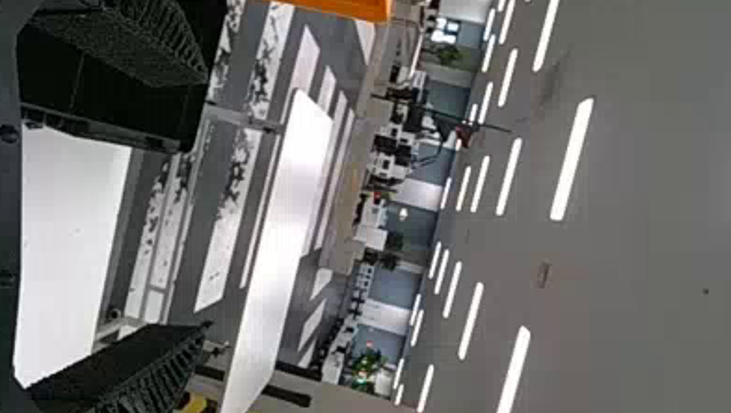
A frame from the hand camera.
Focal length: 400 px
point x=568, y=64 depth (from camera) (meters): 5.1
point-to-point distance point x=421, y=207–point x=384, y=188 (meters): 3.4
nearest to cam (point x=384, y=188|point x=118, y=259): point x=118, y=259
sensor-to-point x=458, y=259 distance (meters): 9.0
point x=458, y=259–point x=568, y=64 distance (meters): 4.9
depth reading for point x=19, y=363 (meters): 0.5
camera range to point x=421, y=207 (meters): 13.2
